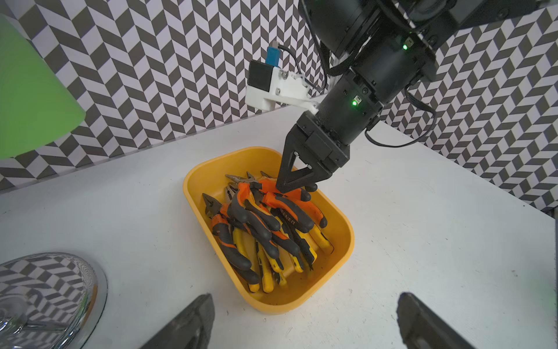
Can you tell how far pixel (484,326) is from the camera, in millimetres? roughly 282 millimetres
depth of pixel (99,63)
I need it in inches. roughly 12.7 inches
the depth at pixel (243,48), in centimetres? roughly 46.1 centimetres
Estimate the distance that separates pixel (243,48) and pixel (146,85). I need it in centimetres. roughly 22.4 centimetres
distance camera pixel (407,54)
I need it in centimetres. roughly 17.6 centimetres
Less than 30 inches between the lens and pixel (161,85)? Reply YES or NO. YES
